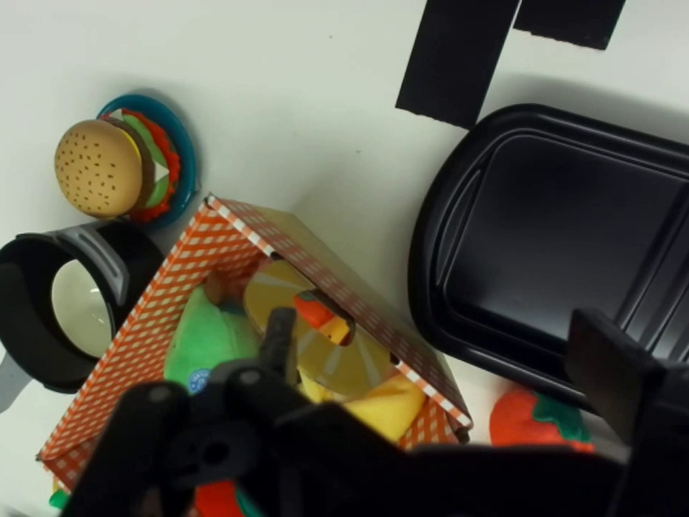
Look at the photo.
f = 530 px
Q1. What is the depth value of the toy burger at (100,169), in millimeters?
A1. That's 333 mm.

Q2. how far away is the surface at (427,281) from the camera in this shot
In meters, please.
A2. 0.323 m or so.

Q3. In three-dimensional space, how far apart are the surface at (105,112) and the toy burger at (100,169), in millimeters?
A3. It comes to 80 mm.

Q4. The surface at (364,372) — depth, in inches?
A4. Close to 9.8 in.

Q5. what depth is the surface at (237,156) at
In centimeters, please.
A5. Close to 37.5 cm.

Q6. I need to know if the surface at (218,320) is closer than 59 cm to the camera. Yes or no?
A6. Yes

